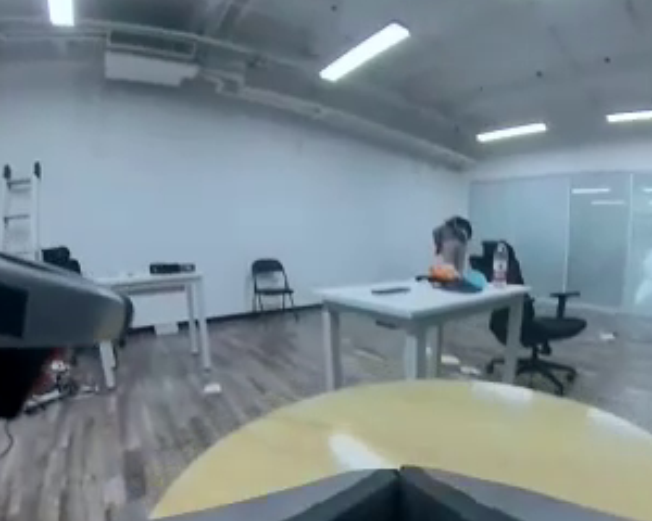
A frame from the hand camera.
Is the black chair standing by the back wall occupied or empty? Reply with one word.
Empty
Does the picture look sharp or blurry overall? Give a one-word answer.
Blurry
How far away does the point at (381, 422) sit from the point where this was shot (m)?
About 0.42 metres
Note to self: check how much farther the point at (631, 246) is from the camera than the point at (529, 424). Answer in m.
About 3.39 metres
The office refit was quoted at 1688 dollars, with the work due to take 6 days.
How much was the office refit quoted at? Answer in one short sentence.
The office refit was quoted at 1688 dollars.
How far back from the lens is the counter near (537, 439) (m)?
About 0.32 metres
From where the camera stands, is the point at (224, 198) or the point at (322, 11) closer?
The point at (322, 11)
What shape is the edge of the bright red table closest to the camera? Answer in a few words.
The table is yellow, with a curved edge.
